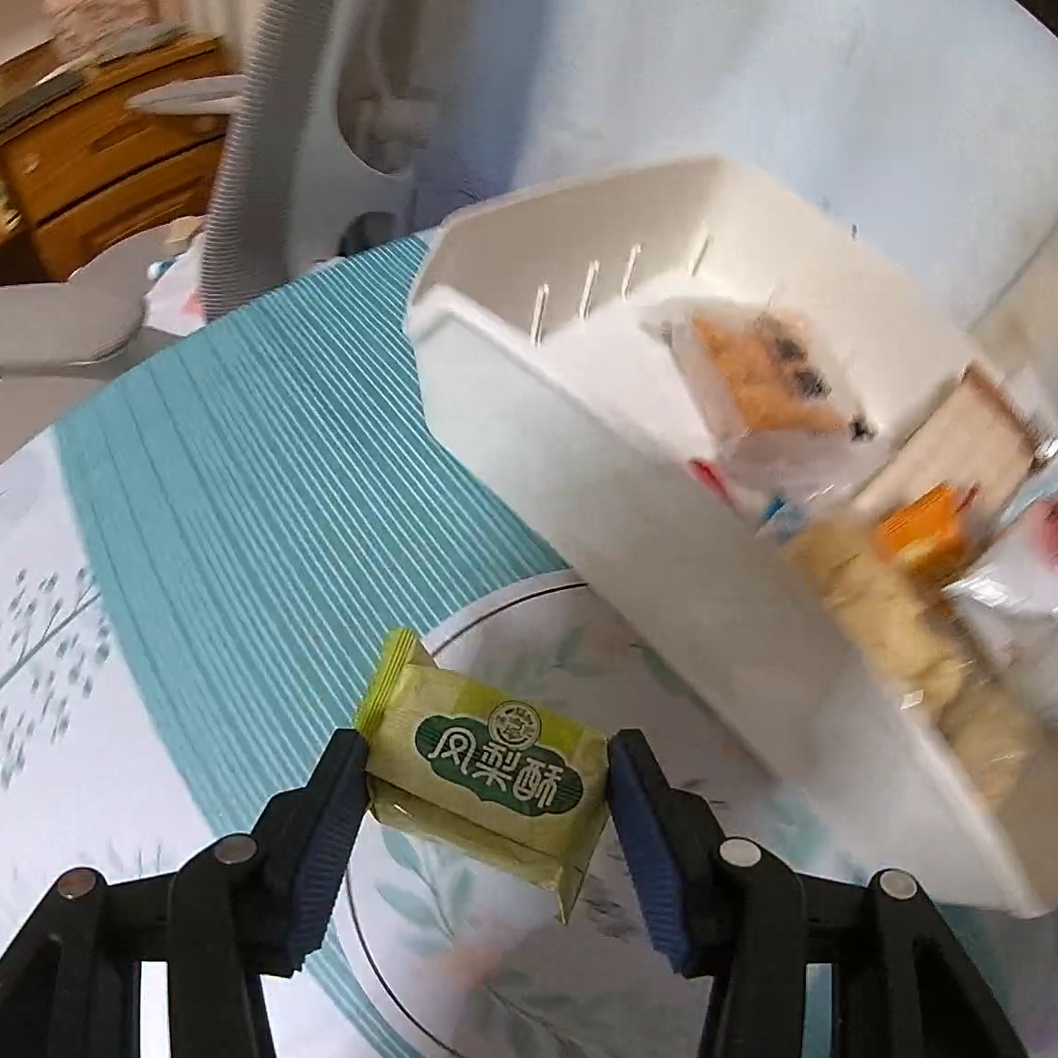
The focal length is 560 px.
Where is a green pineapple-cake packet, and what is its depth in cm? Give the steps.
Pixel: (475, 768)
Edge pixels: (443, 840), (519, 699)
Size in the image = √((519 − 443)² + (840 − 699)²) = 160 px
Actual size ≈ 3.4 cm
Depth = focal length × actual size ÷ size in the image = 560 × 3.4 ÷ 160 = 11.9 cm
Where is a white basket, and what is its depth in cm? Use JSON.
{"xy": [526, 370], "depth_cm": 14.0}
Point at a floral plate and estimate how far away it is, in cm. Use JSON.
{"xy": [461, 953], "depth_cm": 15.6}
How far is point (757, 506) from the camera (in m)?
0.23
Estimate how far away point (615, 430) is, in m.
0.13
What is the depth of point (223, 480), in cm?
21.0
